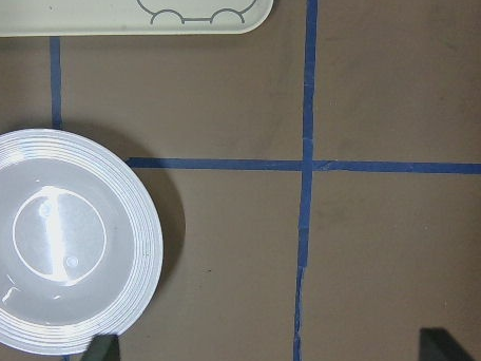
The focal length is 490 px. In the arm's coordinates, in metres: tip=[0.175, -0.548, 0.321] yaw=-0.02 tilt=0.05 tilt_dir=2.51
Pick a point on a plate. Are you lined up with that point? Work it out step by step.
Plate: pixel (45, 240)
Going straight down, the gripper lands at: (257, 196)
Error right in the picture ≈ -0.214 m
Error up in the picture ≈ -0.040 m
Picture right, in the arm's axes = (cos(yaw), sin(yaw)) = (cos(-0.02), sin(-0.02)) = (1.000, -0.020)
Picture up, in the arm's axes = (-sin(yaw), cos(yaw)) = (0.020, 1.000)
Move = error right * picture right + error up * picture up = -0.214 * (1.000, -0.020) + (-0.040) * (0.020, 1.000) = (-0.215, -0.036) m
Target = tip + move = (0.175, -0.548) + (-0.215, -0.036) = (-0.040, -0.584) m
Distance to move = sqrt((-0.215)^2 + (-0.036)^2) = 0.218 m
Lined up (within 0.02 m)? 0.218 >= 0.02, so no
